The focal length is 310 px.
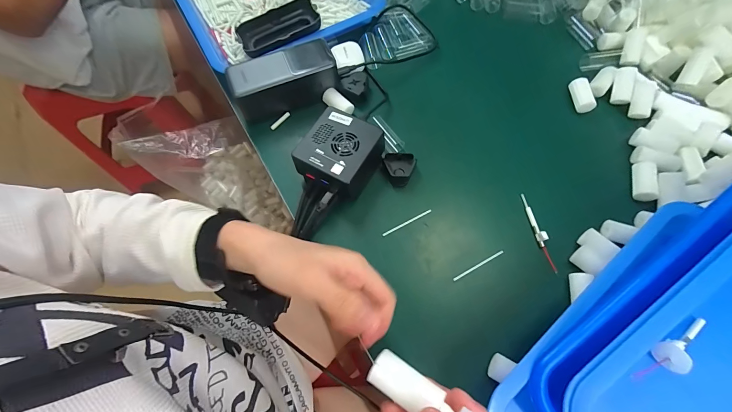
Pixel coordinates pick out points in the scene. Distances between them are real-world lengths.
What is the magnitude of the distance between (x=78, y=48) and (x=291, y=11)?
1.749ft

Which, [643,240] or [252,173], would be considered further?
[252,173]

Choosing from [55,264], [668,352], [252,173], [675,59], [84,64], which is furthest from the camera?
[252,173]

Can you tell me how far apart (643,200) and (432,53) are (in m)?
0.305

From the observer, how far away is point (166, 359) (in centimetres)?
24.0

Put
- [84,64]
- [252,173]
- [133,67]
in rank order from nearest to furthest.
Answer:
[84,64] < [133,67] < [252,173]

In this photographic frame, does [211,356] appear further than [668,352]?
Yes

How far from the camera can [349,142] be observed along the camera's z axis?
0.330m

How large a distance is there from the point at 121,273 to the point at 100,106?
76.9 cm

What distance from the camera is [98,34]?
707 mm

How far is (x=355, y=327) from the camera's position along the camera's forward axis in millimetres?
181

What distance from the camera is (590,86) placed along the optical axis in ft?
1.267

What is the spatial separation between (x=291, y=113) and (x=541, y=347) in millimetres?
363

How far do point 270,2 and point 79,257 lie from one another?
0.435 m

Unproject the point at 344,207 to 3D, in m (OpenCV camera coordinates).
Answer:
(-0.024, 0.001, 0.346)

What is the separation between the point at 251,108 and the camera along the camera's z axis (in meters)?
0.385

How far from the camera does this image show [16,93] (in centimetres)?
140.6

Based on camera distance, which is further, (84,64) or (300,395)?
(84,64)

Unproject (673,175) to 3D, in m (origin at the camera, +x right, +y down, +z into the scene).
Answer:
(0.319, -0.031, 0.323)

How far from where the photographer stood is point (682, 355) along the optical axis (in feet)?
0.721

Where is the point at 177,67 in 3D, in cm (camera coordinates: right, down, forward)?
(-55.4, -40.6, 91.6)

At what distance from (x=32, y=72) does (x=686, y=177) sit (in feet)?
3.635

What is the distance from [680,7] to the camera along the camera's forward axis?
0.398 metres
